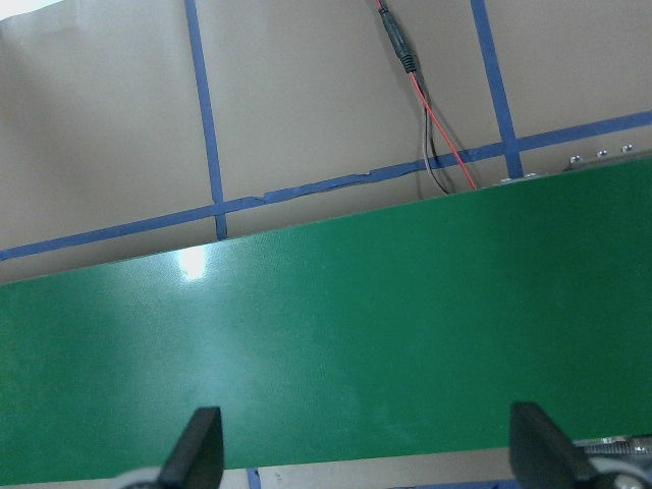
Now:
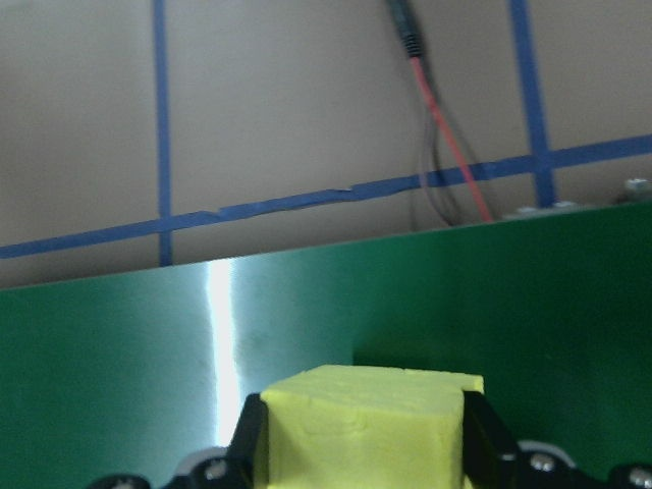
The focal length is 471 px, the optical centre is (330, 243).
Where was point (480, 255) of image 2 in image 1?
[476, 212]
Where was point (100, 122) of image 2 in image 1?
[152, 128]
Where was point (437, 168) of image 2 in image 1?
[434, 154]
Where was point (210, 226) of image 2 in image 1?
[257, 208]
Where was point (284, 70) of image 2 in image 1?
[309, 82]
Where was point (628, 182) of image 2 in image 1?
[571, 158]
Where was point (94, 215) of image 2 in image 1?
[154, 205]
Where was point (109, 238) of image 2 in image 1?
[170, 223]
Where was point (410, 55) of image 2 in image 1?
[407, 70]
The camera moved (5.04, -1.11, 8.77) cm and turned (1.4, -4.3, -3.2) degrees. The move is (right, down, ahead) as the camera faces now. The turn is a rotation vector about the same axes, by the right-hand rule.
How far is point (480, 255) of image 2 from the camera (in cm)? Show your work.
Match in image 1: (476, 212)
Lens distortion: small
Without the rotation = (476, 212) rotated by (-1.4, 4.3, 3.2) degrees = (517, 232)
Parallax in x = 517 - 480 = 37 px
Pixels from centre = 517 - 330 = 187 px
Depth = (focal length * move right - pixels from centre * move ahead) / parallax = (471 * 5.04 - 187 * 8.77) / 37 = (2373.84 - 1639.99) / 37 = 733.85 / 37 = 19.8 cm
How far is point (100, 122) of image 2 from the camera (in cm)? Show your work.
Match in image 1: (152, 128)
Lens distortion: small
Without the rotation = (152, 128) rotated by (-1.4, 4.3, 3.2) degrees = (198, 134)
Parallax in x = 198 - 100 = 98 px
Pixels from centre = 198 - 330 = -132 px
Depth = (focal length * move right - pixels from centre * move ahead) / parallax = (471 * 5.04 - (-132) * 8.77) / 98 = (2373.84 - (-1157.64)) / 98 = 3531.48 / 98 = 36.0 cm
